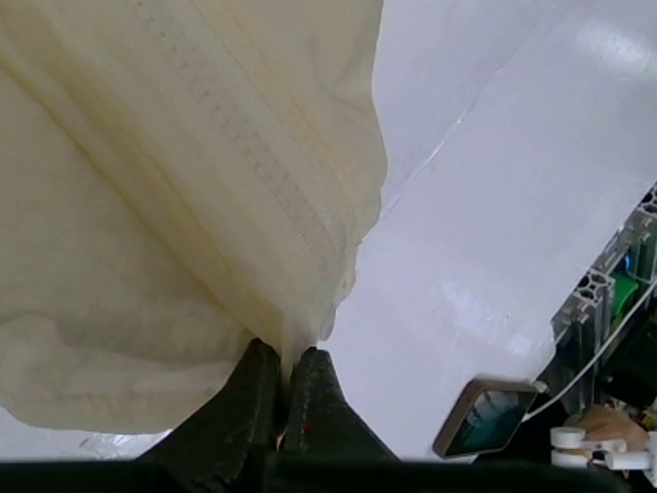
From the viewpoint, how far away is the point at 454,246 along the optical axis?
15.71 inches

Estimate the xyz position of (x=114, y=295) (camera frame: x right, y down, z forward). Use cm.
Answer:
(-5.5, 1.3, 15.8)

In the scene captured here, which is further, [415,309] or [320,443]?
[415,309]

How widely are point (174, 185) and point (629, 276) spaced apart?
70.1cm

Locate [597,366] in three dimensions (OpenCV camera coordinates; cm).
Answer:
(34.0, 15.1, 77.6)

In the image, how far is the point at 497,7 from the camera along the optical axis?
12.25 inches

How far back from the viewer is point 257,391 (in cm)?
10.7

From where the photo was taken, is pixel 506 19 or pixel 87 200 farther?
pixel 506 19

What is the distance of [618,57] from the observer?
0.451m

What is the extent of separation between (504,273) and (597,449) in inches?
13.65

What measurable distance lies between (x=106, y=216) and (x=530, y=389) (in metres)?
0.567

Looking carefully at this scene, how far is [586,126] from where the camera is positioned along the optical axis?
0.466 m

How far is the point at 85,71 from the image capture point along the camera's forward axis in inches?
5.07

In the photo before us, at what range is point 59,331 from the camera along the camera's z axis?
0.528ft

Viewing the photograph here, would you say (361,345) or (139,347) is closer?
(139,347)

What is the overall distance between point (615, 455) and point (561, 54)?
19.61 inches

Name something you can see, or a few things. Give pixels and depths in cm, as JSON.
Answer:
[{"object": "fabric", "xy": [98, 170], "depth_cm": 15.3}]

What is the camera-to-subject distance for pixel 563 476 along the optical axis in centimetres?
3.3
